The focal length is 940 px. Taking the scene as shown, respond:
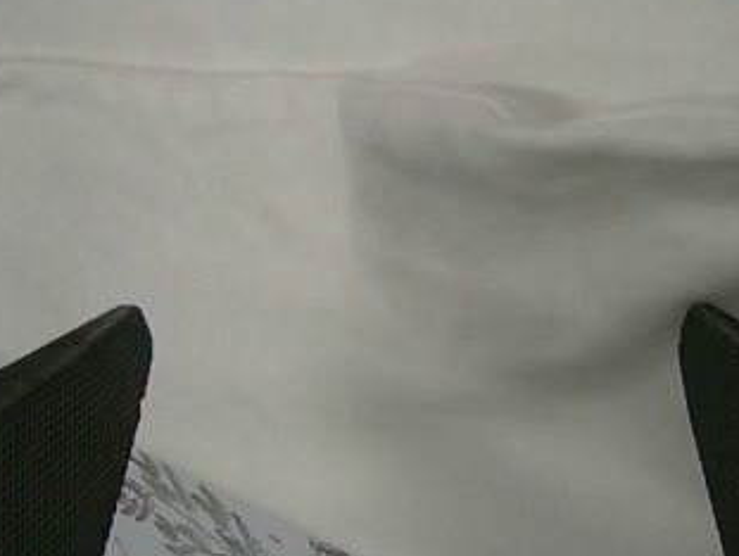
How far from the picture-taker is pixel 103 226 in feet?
0.930

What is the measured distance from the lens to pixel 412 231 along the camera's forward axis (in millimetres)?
194

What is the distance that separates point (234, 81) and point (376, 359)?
7.4 centimetres

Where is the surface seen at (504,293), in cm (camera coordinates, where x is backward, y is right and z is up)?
(-18.0, 2.6, -0.3)

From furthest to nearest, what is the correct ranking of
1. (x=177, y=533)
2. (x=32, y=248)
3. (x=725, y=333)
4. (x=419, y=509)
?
(x=32, y=248)
(x=177, y=533)
(x=419, y=509)
(x=725, y=333)

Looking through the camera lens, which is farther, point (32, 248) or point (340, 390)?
point (32, 248)

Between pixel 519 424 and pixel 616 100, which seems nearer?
pixel 616 100

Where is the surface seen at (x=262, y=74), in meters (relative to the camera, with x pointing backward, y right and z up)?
(-0.214, -0.024, 0.047)

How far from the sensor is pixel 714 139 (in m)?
0.142

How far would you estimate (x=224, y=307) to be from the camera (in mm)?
250

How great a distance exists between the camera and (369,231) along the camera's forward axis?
0.203m

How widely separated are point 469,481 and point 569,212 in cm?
6.8

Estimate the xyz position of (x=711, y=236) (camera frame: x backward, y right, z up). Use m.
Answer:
(-0.147, 0.055, 0.007)

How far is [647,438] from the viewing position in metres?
0.167

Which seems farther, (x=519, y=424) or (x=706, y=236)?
(x=519, y=424)

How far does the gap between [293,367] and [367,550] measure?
48 mm

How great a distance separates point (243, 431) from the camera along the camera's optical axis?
259mm

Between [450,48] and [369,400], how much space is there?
0.085 meters

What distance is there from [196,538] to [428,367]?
0.421 ft

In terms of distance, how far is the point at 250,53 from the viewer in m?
0.216

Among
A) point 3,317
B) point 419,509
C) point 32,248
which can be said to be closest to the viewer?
point 419,509

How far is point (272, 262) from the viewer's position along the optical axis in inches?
9.07

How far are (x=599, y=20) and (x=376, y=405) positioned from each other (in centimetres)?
10.4
